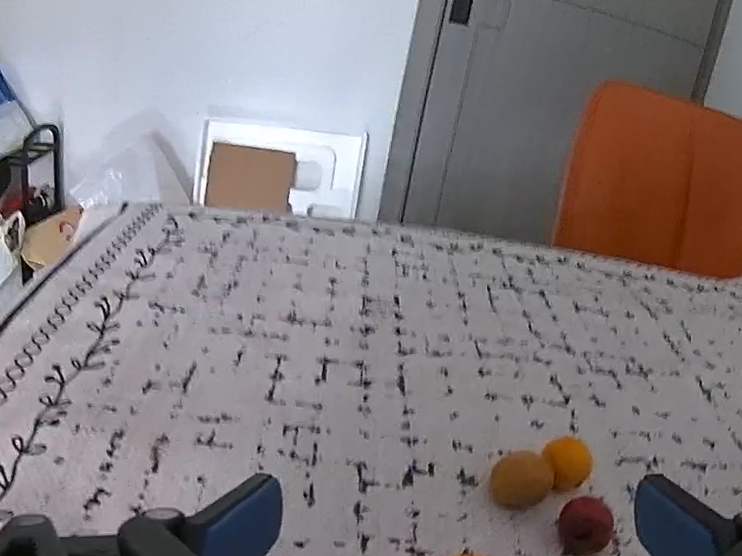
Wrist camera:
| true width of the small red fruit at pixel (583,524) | 2.4 centimeters |
